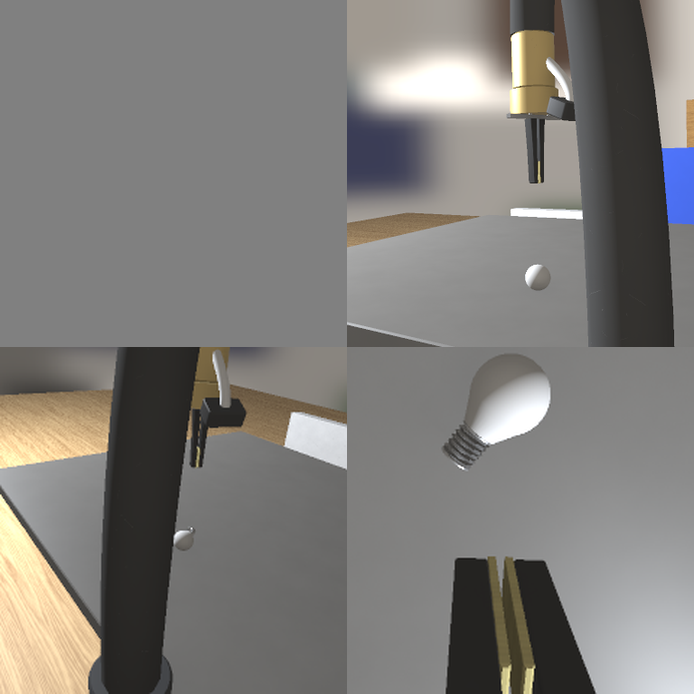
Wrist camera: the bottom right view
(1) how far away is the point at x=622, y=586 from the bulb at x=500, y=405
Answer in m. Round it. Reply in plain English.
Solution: Measured point to point, the bulb at x=500, y=405 and the point at x=622, y=586 are 0.14 m apart.
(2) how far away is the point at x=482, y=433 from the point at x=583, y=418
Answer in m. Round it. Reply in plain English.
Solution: Measured point to point, the point at x=583, y=418 and the point at x=482, y=433 are 0.06 m apart.
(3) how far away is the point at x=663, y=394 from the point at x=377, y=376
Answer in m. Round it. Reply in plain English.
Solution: Measured point to point, the point at x=377, y=376 and the point at x=663, y=394 are 0.14 m apart.
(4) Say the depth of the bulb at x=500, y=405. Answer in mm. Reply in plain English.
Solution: The bulb at x=500, y=405 appears at a camera distance of 200 mm.
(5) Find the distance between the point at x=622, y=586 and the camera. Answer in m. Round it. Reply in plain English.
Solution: In camera coordinates, the point at x=622, y=586 has a depth of 0.29 m.
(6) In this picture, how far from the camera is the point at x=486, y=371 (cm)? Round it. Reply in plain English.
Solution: The camera sees the point at x=486, y=371 at a depth of 20 cm.
